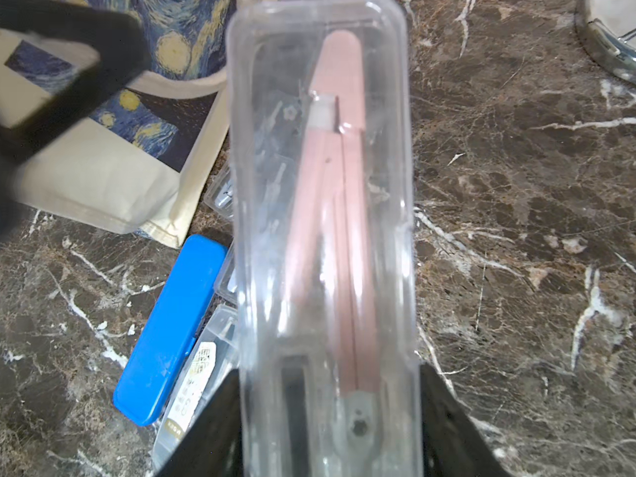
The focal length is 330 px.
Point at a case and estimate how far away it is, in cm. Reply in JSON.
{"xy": [340, 411], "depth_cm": 8.4}
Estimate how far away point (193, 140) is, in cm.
31.5
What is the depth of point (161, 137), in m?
0.284
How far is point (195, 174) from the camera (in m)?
0.348
